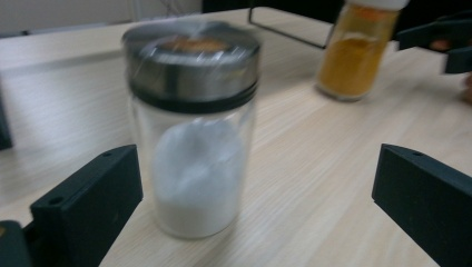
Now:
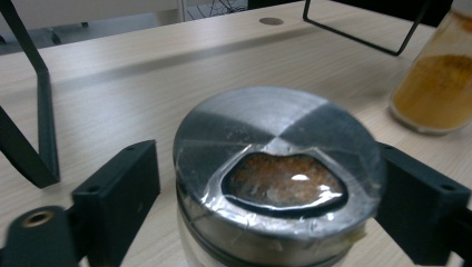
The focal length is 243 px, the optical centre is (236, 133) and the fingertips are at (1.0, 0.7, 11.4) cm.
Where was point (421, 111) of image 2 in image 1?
[338, 82]
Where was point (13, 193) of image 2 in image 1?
out of view
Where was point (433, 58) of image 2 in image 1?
[340, 41]
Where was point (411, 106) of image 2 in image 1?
[331, 79]
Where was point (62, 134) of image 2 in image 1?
[12, 110]
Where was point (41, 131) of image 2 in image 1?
out of view
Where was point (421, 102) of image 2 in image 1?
[336, 75]
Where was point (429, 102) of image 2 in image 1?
[343, 73]
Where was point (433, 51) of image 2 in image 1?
[340, 36]
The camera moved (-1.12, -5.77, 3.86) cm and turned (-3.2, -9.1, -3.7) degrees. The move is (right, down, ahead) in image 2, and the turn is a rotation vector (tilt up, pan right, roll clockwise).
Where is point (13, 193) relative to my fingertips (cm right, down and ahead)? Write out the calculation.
Same point in image 1: out of view, so can't triangulate
Estimated depth ~ 20.9 cm
Right of the camera = (x - centre x) * depth / focal length = (13 - 236) * 20.9 / 243 = -19.2 cm
Down from the camera = (y - centre y) * depth / focal length = (193 - 133) * 20.9 / 243 = 5.2 cm
Offset = (right, down, depth) - fingertips = (-19.2, 5.2, 20.9) - (1.0, 0.7, 11.4) = (-20.2, 4.5, 9.5) cm
Between the fingers? no
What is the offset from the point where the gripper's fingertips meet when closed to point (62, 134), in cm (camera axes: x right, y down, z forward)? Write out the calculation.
Same point in image 1: (12, 110)
Lens distortion: small
Without the rotation = (12, 110) rotated by (3.2, 9.1, 3.7) degrees = (75, 88)
Parallax in y = 88 - 134 = -46 px
Pixels from centre = 88 - 133 = -45 px
Depth = (focal length * move down - pixels from centre * move ahead) / parallax = (243 * (-5.77) - (-45) * 3.86) / (-46) = (-1402.11 - (-173.7)) / (-46) = -1228.41 / (-46) = 26.7 cm
Right of the camera ~ -19.3 cm
Down from the camera ~ 0.0 cm
Offset = (right, down, depth) - fingertips = (-19.3, 0.0, 26.7) - (1.0, 0.7, 11.4) = (-20.3, -0.7, 15.3) cm
Between the fingers? no
